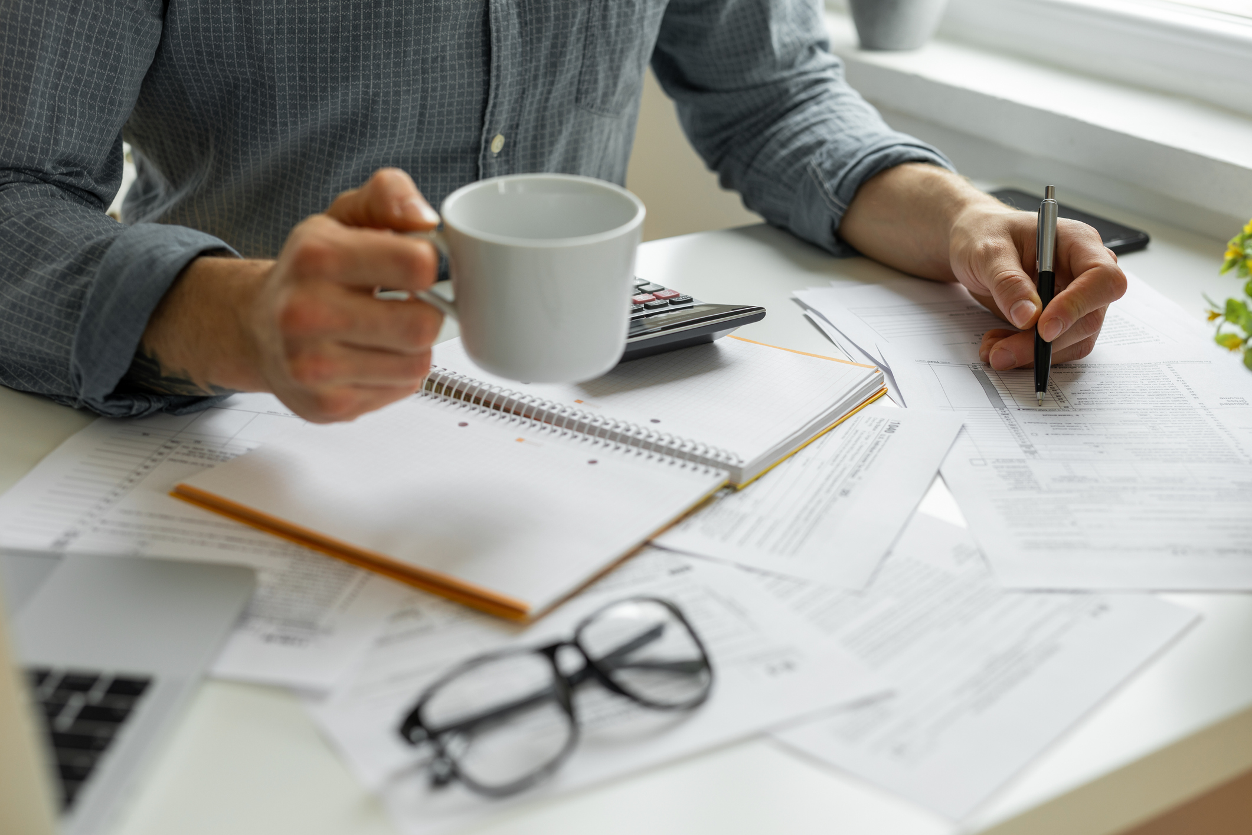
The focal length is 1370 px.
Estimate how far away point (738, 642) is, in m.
0.58
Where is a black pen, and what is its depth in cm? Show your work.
Position in the image: (1044, 286)
Endpoints: (1039, 403), (1049, 185)
Span in the image = √((1049 - 1039)² + (403 - 185)²) = 218 px
True span ≈ 13.1 cm
Depth = focal length · true span / span in the image = 1370 · 13.1 / 218 = 82.3 cm
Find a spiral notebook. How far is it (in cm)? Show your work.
Position in the image: (533, 467)
Endpoints: (178, 497), (879, 392)
Span in the image = √((879 - 178)² + (497 - 392)²) = 709 px
True span ≈ 35.1 cm
Depth = focal length · true span / span in the image = 1370 · 35.1 / 709 = 67.8 cm
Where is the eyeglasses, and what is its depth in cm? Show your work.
Position in the image: (536, 695)
Endpoints: (411, 743), (694, 635)
Span in the image = √((694 - 411)² + (743 - 635)²) = 303 px
True span ≈ 12.1 cm
Depth = focal length · true span / span in the image = 1370 · 12.1 / 303 = 54.7 cm
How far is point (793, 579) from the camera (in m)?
0.62
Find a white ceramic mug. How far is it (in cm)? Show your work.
Position in the image: (540, 274)
Endpoints: (528, 174), (555, 382)
Span in the image = √((555 - 528)² + (382 - 174)²) = 210 px
True span ≈ 9.4 cm
Depth = focal length · true span / span in the image = 1370 · 9.4 / 210 = 61.3 cm
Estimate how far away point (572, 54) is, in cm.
101.2
